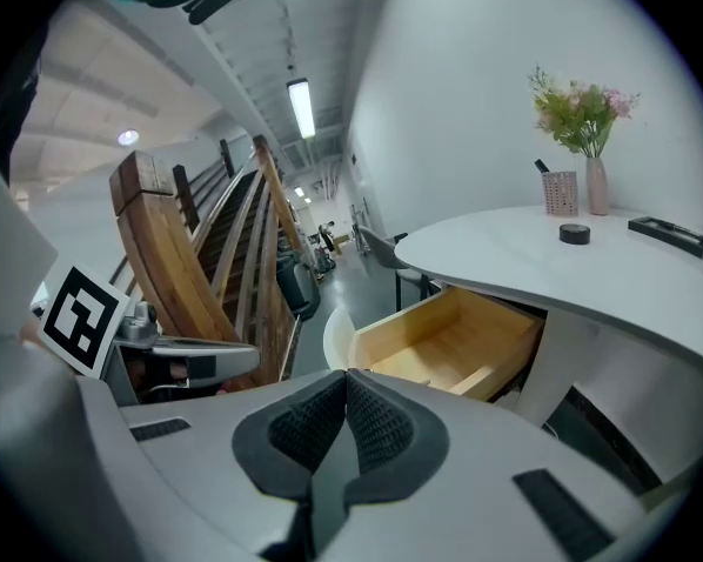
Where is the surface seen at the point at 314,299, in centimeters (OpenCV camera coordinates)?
(-45.3, 22.5, 213.9)

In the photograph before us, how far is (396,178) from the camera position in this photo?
61.14 inches

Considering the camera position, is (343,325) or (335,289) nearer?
(343,325)

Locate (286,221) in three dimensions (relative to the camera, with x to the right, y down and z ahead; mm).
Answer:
(-912, -835, 2331)

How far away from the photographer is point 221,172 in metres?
3.27

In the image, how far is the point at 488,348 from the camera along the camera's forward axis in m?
0.32

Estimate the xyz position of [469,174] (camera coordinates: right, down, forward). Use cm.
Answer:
(59.4, -53.2, 72.1)

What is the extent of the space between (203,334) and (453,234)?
2.433 feet

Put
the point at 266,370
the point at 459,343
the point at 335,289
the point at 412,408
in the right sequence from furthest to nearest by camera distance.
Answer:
the point at 335,289
the point at 266,370
the point at 459,343
the point at 412,408

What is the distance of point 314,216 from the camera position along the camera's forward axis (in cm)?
430.0

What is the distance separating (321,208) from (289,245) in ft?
7.42

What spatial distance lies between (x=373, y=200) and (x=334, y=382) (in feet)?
9.56

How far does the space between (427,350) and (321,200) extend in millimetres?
4525

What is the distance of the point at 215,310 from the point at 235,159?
5118 mm

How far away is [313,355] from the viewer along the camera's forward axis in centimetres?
135.9

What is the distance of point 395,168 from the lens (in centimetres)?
150.0

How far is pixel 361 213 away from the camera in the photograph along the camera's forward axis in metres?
3.82

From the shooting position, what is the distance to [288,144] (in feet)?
8.29

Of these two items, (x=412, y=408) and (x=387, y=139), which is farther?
(x=387, y=139)

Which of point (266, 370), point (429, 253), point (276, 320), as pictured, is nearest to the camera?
point (429, 253)

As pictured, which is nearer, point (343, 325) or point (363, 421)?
point (363, 421)

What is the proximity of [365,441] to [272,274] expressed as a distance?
165.4 cm

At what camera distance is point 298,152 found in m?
2.94
